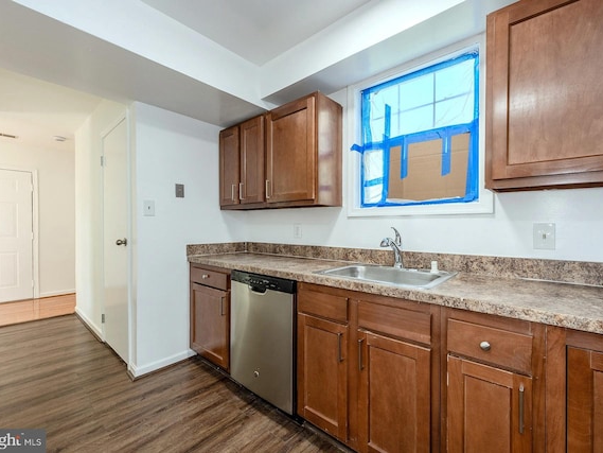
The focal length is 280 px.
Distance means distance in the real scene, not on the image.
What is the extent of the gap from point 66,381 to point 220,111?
8.21 feet

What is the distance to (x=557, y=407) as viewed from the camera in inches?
34.7

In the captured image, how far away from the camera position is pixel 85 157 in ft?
11.8

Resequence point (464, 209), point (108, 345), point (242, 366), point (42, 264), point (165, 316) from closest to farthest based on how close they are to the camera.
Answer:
point (464, 209) < point (242, 366) < point (165, 316) < point (108, 345) < point (42, 264)

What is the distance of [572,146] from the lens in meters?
1.06

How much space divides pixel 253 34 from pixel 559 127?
6.24 ft

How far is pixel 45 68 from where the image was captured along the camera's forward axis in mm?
1825

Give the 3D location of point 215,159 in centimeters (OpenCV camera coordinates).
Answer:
(-86, -67, 283)

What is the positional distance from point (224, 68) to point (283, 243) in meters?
1.53

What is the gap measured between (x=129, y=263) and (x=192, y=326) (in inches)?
30.2

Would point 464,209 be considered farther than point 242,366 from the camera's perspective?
No

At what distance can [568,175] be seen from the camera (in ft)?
3.57

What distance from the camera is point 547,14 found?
1106 millimetres

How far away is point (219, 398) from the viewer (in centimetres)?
199

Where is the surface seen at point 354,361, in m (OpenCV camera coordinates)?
(0.27, 0.69, 1.41)

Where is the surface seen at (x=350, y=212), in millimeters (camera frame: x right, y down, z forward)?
(387, -107, 2155)

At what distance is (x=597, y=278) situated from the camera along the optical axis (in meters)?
1.22

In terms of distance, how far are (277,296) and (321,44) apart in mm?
1739

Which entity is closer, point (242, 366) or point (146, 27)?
point (146, 27)

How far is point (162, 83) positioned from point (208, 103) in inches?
14.9

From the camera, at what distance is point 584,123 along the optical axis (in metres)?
1.04

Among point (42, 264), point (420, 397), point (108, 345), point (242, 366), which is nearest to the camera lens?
point (420, 397)

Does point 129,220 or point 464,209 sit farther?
point 129,220
